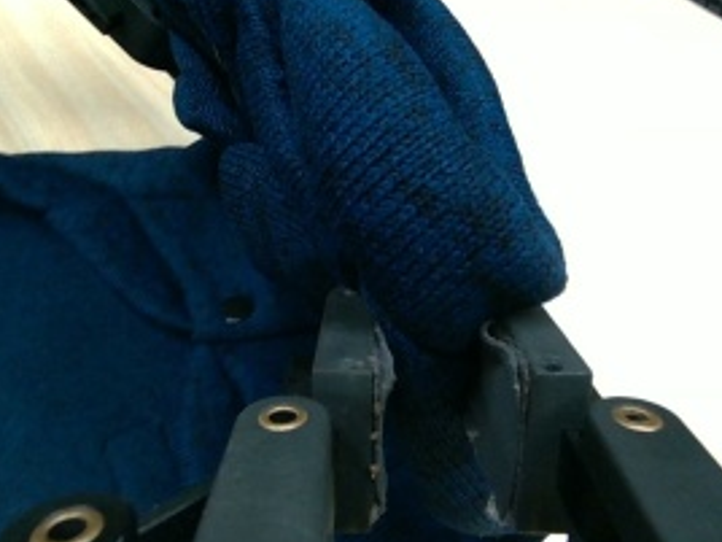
Give the depth of pixel (343,203) relative to the camera. -> ~8.9 cm.
Is the distance from the camera to pixel (693,63) smaller than the distance from the camera to pixel (203,262)? Write 1 for yes and 0 for no. -> 0
Taking 8 cm as the threshold, is pixel (216,416) beyond it from the camera? Write 1 for yes and 0 for no. -> 1
Which is farther out, pixel (421,187) or pixel (203,190)? -> Pixel (203,190).
Depth reading at pixel (472,289)? -> ~8.9 cm.
